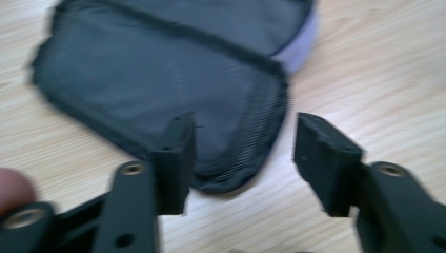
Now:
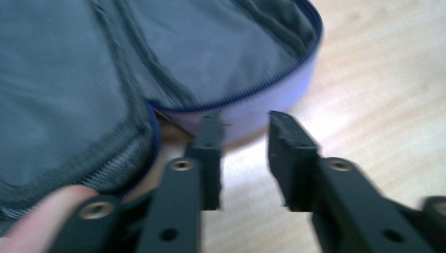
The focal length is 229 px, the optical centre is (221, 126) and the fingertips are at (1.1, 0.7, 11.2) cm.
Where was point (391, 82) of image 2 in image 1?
[384, 81]
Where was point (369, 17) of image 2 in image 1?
[360, 20]
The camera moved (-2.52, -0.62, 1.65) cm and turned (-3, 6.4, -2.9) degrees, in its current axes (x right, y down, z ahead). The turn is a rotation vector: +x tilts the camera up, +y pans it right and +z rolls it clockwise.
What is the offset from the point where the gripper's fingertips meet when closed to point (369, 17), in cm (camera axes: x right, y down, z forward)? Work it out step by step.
Match in image 1: (360, 20)
Lens distortion: small
With the camera's turn undone = (360, 20) rotated by (3, -6.4, 2.9) degrees = (335, 18)
Disparity in x = 335 - 369 = -34 px
Pixels from centre = 335 - 221 = 114 px
Depth = (focal length × move right - pixels from centre × move ahead) / disparity = (229 × (-2.52) - 114 × 1.65) / (-34) = (-577.08 - 188.1) / (-34) = -765.18 / (-34) = 22.5 cm
Right of the camera ≈ 14.7 cm
Down from the camera ≈ -10.8 cm
Offset = (right, down, depth) - fingertips = (14.7, -10.8, 22.5) - (1.1, 0.7, 11.2) = (13.6, -11.5, 11.3) cm
Between the fingers? no
